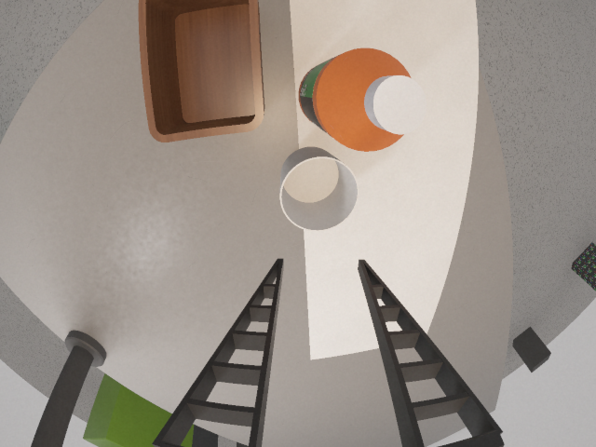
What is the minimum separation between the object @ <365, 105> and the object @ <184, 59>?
1.3 in
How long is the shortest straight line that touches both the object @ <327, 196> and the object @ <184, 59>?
1.8 in
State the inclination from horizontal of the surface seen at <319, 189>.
0°
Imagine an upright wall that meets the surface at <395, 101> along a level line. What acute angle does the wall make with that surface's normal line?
0°
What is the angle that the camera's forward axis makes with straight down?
28°
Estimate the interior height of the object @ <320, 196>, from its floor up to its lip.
2.2 in
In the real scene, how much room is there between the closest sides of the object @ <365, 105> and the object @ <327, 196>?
0.7 in
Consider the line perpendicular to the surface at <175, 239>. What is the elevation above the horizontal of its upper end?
90°
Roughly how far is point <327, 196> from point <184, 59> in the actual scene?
8.1 in
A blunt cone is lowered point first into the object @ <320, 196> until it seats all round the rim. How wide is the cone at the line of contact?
2.6 in
